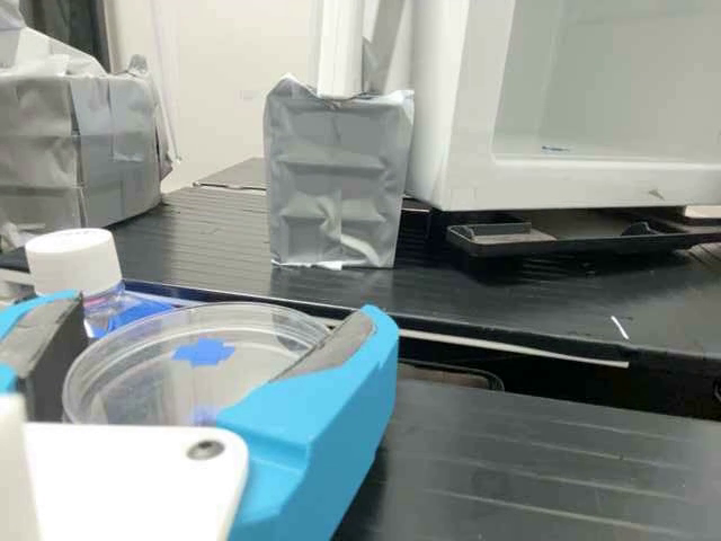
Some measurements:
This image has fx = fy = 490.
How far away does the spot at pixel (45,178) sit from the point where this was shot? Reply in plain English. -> The range from the camera to the spot at pixel (45,178) is 36.0 cm.
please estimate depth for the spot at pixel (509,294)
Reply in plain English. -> Looking through the camera, the spot at pixel (509,294) is about 31.2 cm away.
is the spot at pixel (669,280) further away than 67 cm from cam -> nope
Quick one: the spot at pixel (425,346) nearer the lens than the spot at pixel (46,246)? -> nope
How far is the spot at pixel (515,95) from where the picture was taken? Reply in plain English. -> The distance between the lens and the spot at pixel (515,95) is 65.1 cm.
